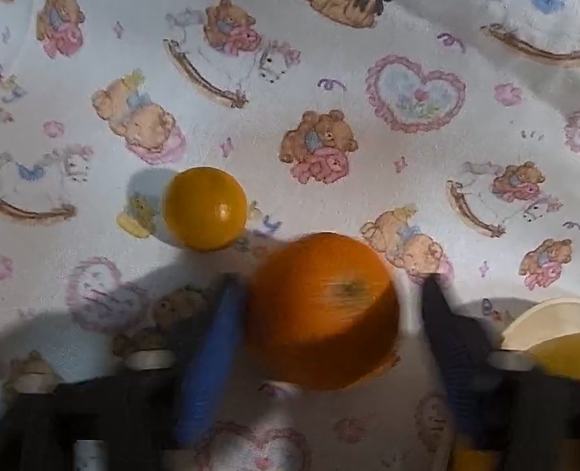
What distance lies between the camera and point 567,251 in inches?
6.85

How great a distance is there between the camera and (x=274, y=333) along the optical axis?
103 mm

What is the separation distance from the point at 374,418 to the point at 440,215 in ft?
0.305

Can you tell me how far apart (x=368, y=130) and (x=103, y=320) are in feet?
0.393

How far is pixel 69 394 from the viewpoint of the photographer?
0.072m

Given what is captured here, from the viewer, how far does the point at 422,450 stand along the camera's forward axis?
0.132 meters

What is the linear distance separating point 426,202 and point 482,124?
0.151 ft

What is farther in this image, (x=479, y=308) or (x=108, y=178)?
(x=479, y=308)

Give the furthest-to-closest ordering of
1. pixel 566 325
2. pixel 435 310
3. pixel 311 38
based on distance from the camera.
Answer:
pixel 566 325 → pixel 311 38 → pixel 435 310

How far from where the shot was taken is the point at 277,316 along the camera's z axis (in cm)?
10.4

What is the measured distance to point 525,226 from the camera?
0.555 ft

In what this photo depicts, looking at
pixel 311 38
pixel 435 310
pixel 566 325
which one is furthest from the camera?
pixel 566 325

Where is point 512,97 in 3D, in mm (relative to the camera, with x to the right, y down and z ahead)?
(78, -47, 121)

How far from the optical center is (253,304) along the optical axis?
0.365 ft

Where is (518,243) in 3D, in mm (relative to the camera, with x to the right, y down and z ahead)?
(111, 7, 177)

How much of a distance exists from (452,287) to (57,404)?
0.533 feet

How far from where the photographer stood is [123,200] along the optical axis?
145 millimetres

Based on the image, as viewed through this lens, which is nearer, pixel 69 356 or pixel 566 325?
pixel 69 356

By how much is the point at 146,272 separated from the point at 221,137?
65mm

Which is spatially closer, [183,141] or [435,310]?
[435,310]

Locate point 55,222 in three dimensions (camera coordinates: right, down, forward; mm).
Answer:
(-86, -2, 131)

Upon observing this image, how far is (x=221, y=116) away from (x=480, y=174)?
110mm

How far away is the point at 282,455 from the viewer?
11.9cm
